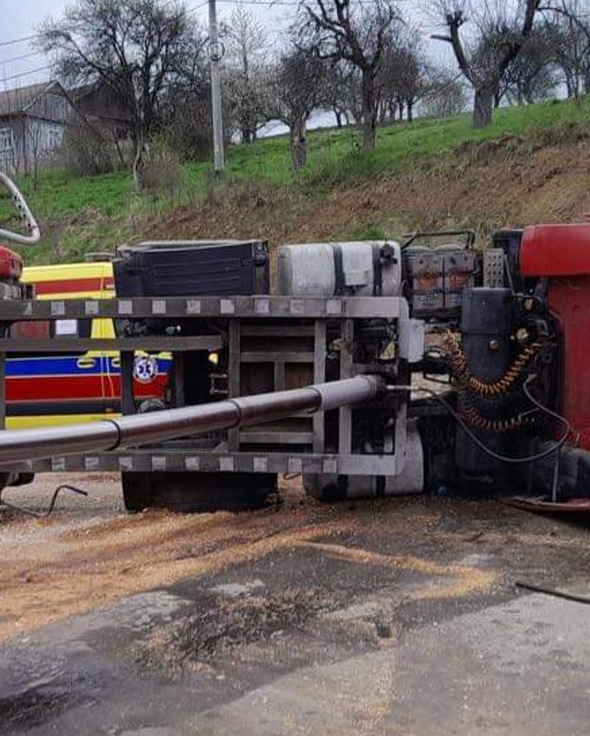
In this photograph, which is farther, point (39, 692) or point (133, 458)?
point (133, 458)

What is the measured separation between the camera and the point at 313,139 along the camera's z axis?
142 feet

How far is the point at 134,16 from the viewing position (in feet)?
145

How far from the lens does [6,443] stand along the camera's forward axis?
3537 millimetres

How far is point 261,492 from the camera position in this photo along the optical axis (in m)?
7.35

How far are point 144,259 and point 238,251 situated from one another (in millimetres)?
595

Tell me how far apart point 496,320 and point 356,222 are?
20087 mm

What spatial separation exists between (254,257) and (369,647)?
327 cm

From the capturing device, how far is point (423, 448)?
7.40 meters

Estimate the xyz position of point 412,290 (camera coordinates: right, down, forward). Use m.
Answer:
(0.80, -0.53, 7.39)

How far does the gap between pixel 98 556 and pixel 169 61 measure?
4041 cm

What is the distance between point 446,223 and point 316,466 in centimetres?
1864

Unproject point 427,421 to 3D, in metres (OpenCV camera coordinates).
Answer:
(0.91, 0.37, 7.40)

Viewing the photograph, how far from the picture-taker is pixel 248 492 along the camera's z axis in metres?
7.30

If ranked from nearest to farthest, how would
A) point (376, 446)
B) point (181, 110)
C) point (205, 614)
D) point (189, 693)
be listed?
point (189, 693) → point (205, 614) → point (376, 446) → point (181, 110)

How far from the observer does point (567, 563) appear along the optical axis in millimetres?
5661

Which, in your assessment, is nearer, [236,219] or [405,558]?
[405,558]

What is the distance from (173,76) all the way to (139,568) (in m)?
40.9

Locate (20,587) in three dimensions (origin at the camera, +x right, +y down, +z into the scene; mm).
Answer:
(-1436, 1149, 5752)

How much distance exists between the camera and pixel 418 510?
7052mm

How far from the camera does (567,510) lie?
21.8ft

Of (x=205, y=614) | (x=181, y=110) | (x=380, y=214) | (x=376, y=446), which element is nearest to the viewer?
(x=205, y=614)

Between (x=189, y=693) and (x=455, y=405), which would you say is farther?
(x=455, y=405)
